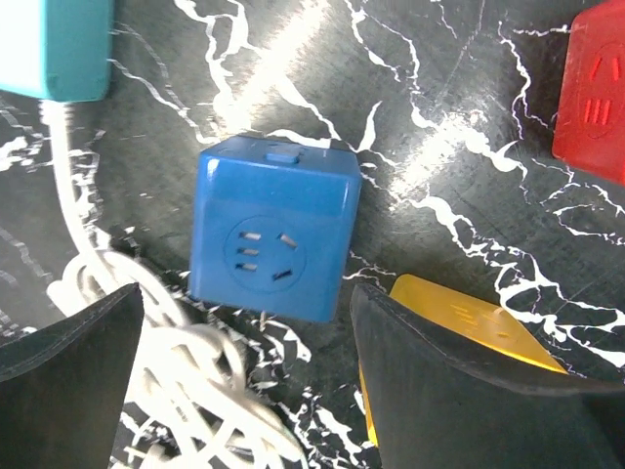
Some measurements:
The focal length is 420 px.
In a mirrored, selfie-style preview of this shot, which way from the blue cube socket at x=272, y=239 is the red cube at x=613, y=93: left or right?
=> left
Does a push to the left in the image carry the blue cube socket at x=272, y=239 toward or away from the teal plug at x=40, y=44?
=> toward
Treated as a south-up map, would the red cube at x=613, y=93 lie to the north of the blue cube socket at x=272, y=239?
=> no
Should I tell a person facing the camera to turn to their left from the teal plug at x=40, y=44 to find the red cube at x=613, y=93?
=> yes
